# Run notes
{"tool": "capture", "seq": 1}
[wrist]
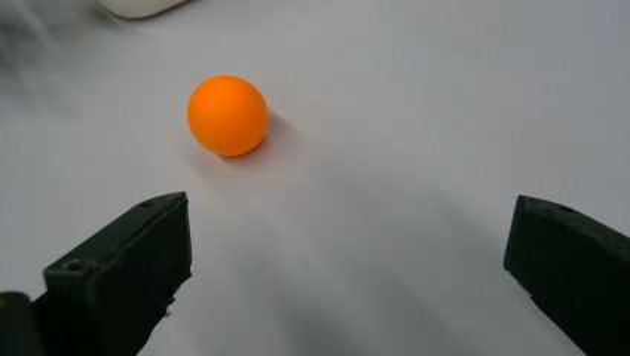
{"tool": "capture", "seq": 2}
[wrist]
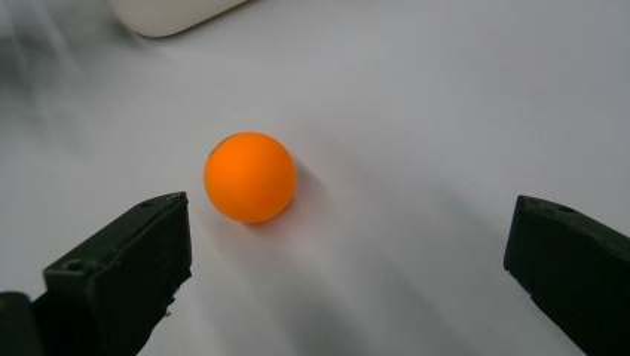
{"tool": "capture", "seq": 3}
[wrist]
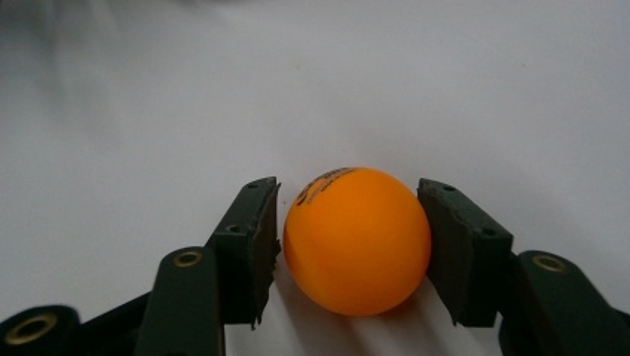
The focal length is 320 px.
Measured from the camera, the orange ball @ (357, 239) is 2.5 in away.
